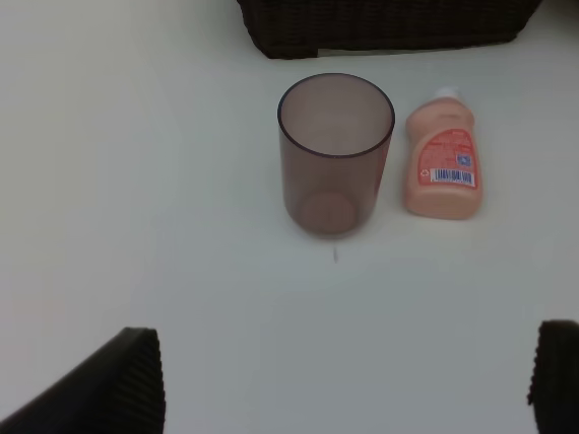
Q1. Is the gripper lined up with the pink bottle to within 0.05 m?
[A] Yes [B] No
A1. [B]

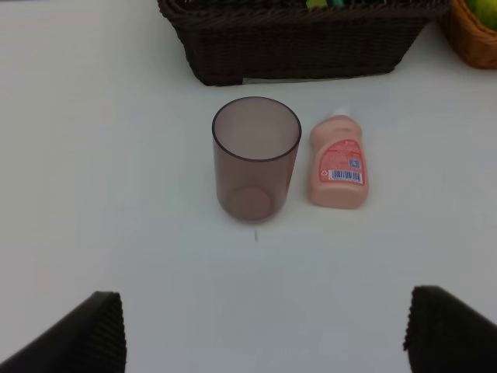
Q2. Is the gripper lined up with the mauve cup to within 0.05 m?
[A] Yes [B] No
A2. [A]

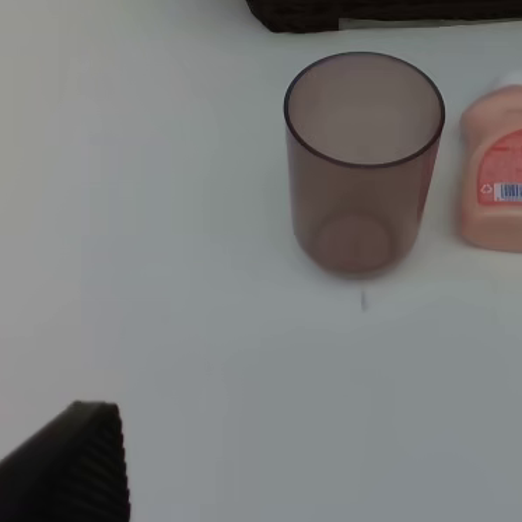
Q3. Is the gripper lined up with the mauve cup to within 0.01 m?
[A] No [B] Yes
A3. [A]

